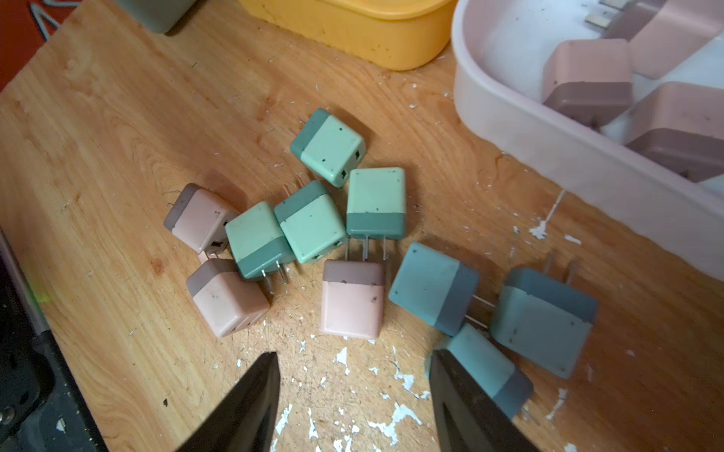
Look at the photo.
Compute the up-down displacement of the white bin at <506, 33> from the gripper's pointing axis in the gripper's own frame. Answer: 122 mm up
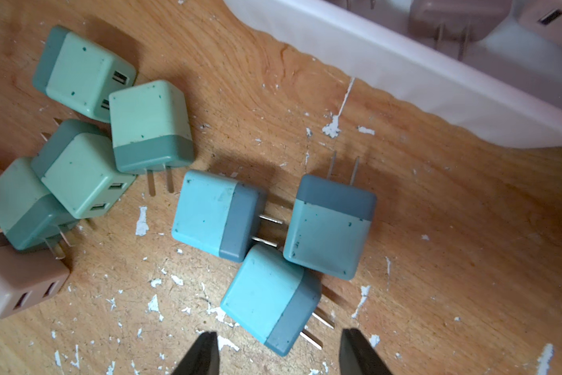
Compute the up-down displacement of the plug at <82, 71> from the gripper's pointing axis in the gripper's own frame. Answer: 76 mm up
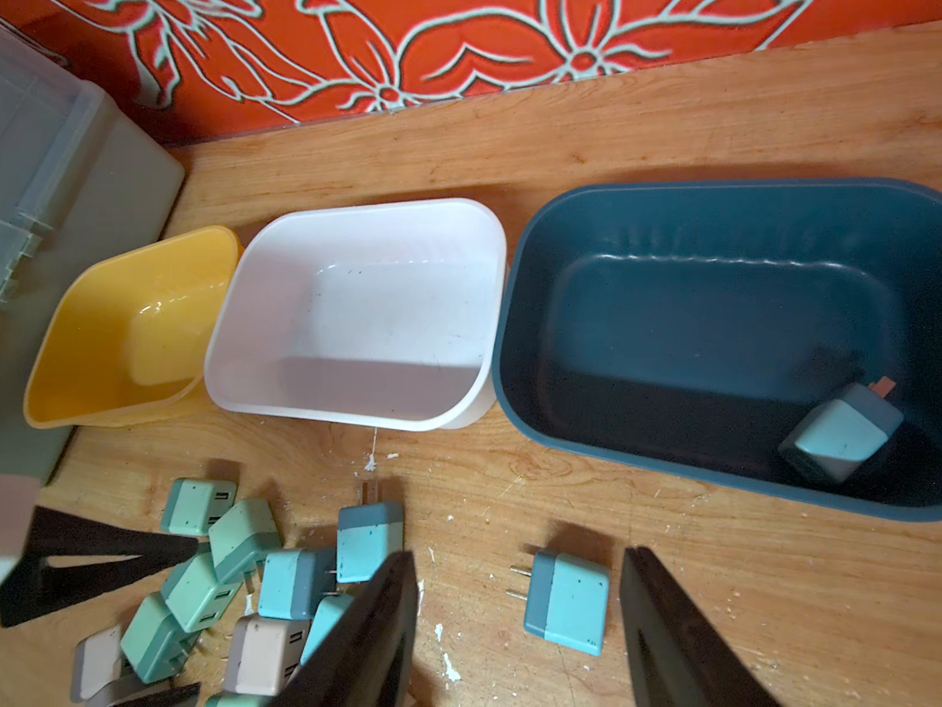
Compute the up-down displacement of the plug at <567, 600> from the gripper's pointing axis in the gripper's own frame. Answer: 138 mm down
